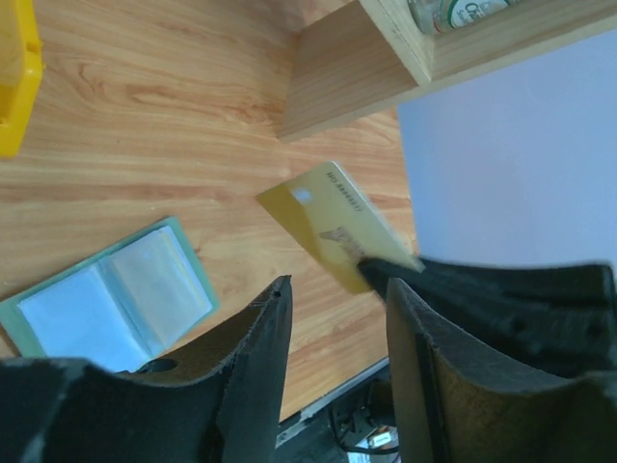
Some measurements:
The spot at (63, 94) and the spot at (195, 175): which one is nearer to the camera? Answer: spot at (63, 94)
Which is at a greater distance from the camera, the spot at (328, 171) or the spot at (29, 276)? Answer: spot at (29, 276)
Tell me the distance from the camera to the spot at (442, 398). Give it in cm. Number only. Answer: 6.3
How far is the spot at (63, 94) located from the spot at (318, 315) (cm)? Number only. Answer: 36.9
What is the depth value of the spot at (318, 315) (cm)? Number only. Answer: 55.5
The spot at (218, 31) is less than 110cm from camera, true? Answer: yes
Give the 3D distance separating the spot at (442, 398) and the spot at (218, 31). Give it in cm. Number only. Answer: 51.6
